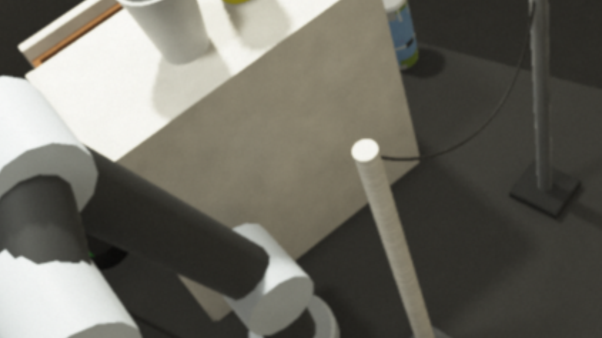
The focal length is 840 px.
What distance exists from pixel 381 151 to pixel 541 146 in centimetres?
21.1

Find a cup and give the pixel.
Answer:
(167, 13)

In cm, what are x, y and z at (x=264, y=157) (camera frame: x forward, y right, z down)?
(98.7, -4.2, -1.4)

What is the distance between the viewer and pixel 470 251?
1098 millimetres

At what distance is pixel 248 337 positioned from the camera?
3.517 feet

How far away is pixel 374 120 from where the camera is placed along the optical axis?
3.523ft

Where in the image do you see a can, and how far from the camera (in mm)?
[400,26], 1225 mm

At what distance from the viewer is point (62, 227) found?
599 millimetres

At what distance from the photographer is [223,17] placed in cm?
93.2

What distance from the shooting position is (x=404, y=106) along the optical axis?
3.591 ft

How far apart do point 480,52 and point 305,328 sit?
1.305m

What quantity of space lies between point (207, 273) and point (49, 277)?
0.891 ft

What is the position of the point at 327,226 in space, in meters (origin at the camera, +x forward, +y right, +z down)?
(1.154, 0.036, 0.078)

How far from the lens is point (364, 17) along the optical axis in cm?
94.6

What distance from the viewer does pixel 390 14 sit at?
1.203 meters
